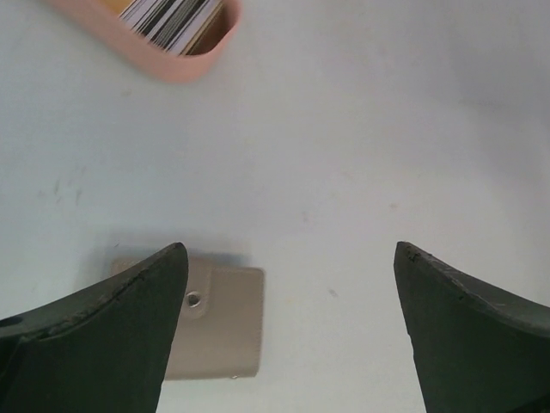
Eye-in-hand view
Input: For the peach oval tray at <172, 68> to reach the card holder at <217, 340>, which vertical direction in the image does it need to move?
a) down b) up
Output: a)
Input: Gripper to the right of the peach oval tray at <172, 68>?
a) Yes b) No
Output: a)
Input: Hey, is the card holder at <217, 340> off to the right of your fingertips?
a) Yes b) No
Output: b)
